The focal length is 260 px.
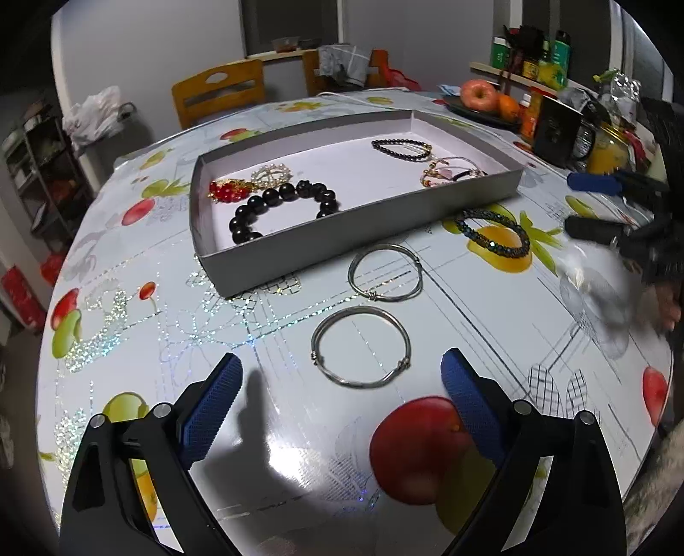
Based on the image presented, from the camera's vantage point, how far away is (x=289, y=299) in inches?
6.10

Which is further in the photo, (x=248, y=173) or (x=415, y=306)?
(x=248, y=173)

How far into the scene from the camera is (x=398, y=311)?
147 millimetres

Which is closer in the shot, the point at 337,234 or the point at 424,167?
the point at 337,234

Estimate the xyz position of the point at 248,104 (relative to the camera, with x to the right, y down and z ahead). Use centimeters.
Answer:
(-41.1, -78.4, 91.0)

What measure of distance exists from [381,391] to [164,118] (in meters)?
1.402

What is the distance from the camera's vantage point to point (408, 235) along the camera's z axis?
0.187 meters

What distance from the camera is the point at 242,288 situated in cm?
15.4

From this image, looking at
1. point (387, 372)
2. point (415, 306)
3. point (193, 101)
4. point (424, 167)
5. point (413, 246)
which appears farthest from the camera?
point (193, 101)

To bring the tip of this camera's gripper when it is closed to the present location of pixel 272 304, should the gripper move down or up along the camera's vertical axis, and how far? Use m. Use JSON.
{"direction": "up", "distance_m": 0.022}

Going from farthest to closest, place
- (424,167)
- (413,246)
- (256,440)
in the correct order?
(424,167)
(413,246)
(256,440)

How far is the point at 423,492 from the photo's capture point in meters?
0.084

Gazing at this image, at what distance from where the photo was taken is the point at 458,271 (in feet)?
0.538

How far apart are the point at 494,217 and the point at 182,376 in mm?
261

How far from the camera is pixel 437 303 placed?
0.149 meters

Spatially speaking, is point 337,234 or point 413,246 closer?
point 337,234

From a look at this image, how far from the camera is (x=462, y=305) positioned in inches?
5.79

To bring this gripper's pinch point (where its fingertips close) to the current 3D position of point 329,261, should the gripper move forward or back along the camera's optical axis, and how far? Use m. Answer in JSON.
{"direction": "forward", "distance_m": 0.041}

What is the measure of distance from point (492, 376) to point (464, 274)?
71 millimetres

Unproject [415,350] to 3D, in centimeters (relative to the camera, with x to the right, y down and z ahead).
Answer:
(3.8, 3.6, 13.1)

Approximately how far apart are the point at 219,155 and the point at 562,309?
353mm

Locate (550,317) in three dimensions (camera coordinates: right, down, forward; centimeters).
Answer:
(14.1, 2.3, 13.6)

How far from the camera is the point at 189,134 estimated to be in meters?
0.429

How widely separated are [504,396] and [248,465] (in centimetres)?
11.1

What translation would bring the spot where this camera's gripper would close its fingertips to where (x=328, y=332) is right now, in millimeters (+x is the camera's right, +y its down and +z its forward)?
(-7, -8, 9)

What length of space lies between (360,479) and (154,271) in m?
0.206

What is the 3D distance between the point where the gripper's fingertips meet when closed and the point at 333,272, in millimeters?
55
